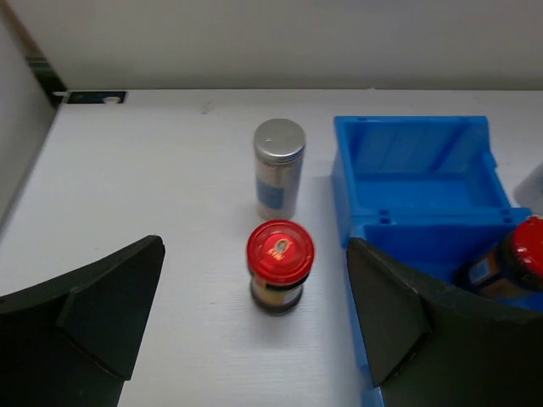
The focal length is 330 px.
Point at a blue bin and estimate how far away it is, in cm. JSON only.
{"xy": [419, 192], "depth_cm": 50.8}
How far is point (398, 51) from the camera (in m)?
0.585
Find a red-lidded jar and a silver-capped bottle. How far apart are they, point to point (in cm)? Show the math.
Red-lidded jar: pixel (280, 245), depth ≈ 31.9 cm
Silver-capped bottle: pixel (280, 137), depth ≈ 37.1 cm
Gap in the image plane ≈ 11.4 cm
Depth gap = 37.1 − 31.9 = 5.2 cm
Distance = √(gap in the image plane² + depth gap²) = √(11.4² + 5.2²) = 12.5 cm
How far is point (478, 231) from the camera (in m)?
0.369
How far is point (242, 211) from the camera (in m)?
0.493
